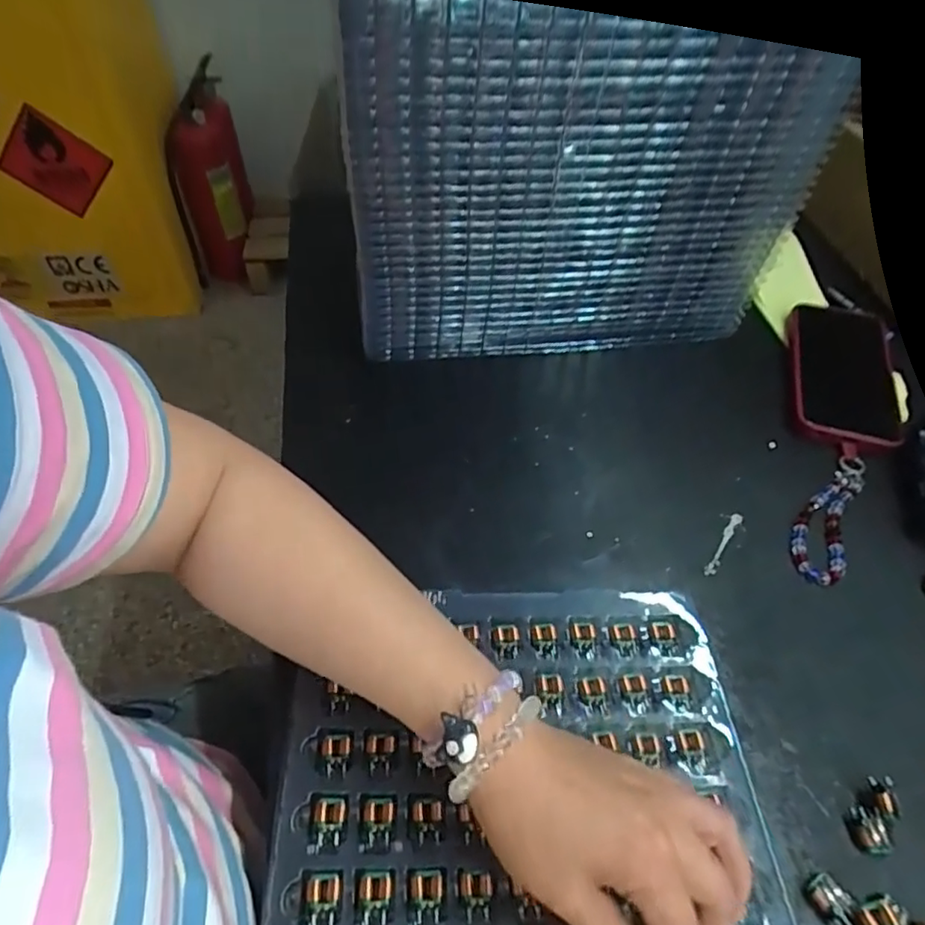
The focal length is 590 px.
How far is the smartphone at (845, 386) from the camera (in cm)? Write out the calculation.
Opposite edges: (843, 309), (843, 445)
Physical size parallel to the image plane ≈ 11.7 cm
Apparent size = 445 − 309 = 136 px
Depth = focal length × physical size / apparent size = 590 × 11.7 / 136 = 50.8 cm
